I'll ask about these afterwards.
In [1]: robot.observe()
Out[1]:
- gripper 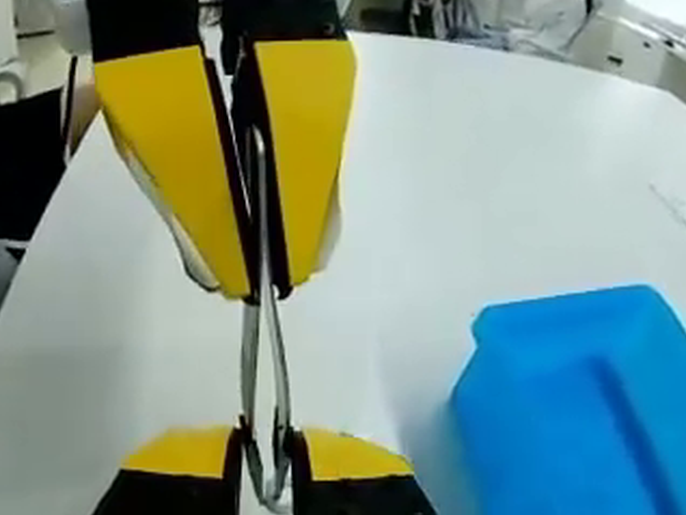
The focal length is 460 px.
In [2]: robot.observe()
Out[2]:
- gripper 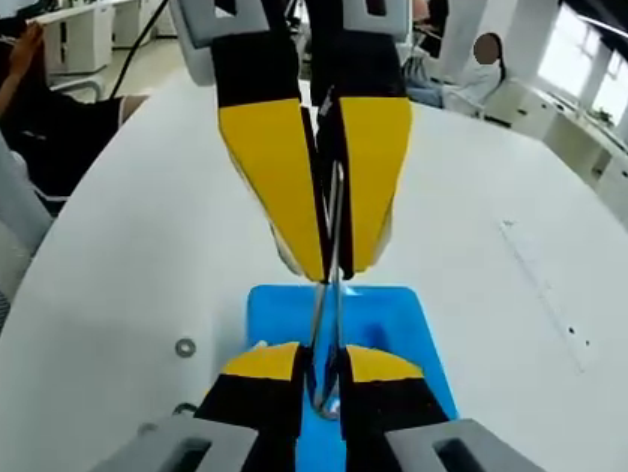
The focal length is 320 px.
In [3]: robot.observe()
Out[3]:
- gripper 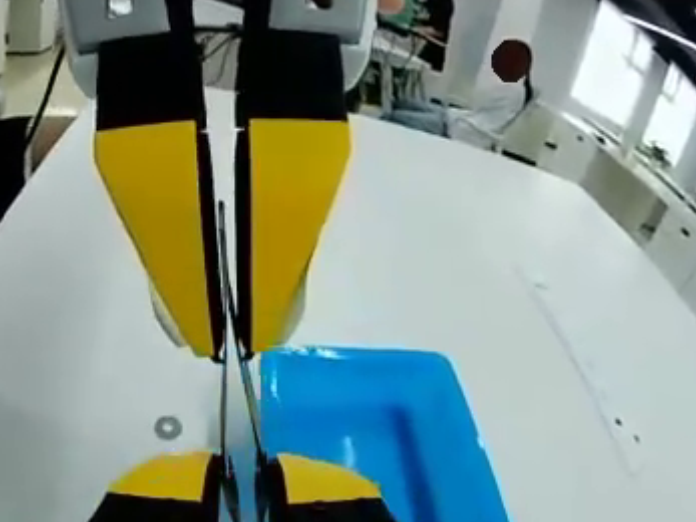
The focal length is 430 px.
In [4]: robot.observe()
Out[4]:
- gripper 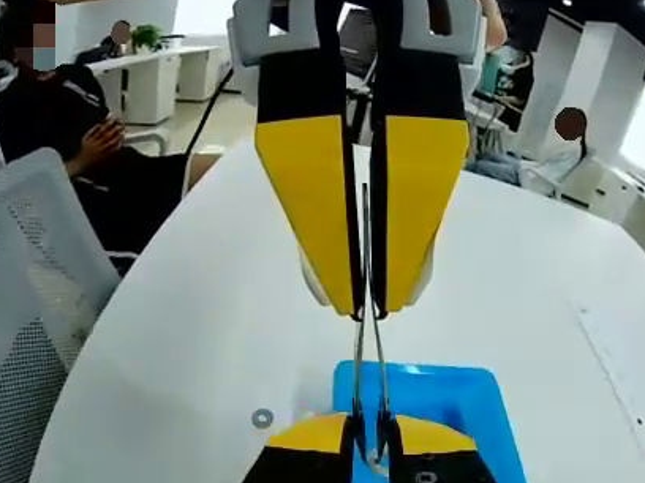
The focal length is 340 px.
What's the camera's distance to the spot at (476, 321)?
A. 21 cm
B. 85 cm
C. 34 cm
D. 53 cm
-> C. 34 cm
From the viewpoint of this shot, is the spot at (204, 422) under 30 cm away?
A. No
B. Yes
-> B. Yes
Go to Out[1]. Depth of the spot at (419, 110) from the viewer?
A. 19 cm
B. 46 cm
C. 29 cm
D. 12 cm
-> B. 46 cm
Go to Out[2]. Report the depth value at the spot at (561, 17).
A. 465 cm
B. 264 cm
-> B. 264 cm
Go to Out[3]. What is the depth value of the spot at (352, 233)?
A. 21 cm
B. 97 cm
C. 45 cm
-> C. 45 cm
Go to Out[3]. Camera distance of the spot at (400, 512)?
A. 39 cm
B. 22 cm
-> B. 22 cm
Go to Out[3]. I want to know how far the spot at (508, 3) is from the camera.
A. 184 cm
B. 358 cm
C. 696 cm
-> B. 358 cm
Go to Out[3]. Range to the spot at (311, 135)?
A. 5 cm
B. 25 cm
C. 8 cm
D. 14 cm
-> C. 8 cm
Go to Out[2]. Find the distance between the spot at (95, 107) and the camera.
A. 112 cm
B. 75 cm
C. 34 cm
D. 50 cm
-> B. 75 cm
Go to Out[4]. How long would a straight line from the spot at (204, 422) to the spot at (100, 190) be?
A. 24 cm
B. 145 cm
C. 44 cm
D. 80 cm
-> D. 80 cm
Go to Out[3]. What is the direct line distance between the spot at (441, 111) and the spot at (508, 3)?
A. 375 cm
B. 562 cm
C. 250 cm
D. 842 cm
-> C. 250 cm
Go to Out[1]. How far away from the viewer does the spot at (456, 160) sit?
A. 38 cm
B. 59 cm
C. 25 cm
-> A. 38 cm
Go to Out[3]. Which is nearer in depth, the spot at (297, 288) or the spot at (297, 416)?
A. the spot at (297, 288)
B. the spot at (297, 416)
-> A. the spot at (297, 288)
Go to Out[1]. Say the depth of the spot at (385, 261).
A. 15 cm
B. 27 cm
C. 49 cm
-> B. 27 cm
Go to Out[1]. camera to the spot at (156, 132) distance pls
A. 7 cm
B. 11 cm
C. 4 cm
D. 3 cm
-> A. 7 cm
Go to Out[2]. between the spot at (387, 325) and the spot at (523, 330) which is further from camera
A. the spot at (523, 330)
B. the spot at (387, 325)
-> A. the spot at (523, 330)
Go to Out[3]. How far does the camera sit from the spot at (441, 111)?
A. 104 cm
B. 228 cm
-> B. 228 cm
